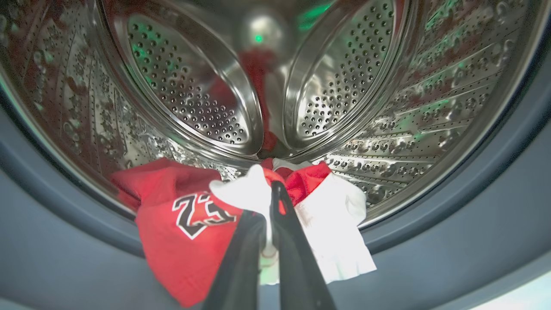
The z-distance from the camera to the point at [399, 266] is 152 millimeters.
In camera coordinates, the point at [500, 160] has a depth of 129 millimeters.
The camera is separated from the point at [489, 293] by 107 millimeters.
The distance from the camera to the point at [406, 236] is 164 millimeters.
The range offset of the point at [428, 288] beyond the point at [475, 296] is 20 millimeters.
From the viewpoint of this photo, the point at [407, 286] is 141 millimeters away.
